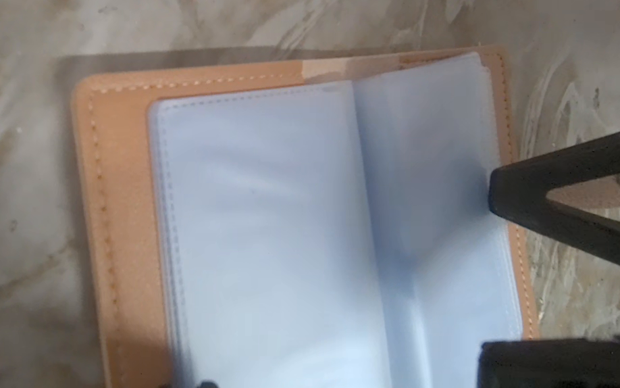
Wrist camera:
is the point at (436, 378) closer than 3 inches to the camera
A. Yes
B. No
B
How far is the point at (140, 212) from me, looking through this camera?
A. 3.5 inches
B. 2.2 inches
A
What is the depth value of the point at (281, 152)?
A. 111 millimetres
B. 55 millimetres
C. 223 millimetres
A
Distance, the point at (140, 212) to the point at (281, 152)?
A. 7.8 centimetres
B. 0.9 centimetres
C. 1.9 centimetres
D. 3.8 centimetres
D
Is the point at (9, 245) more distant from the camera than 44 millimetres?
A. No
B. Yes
B
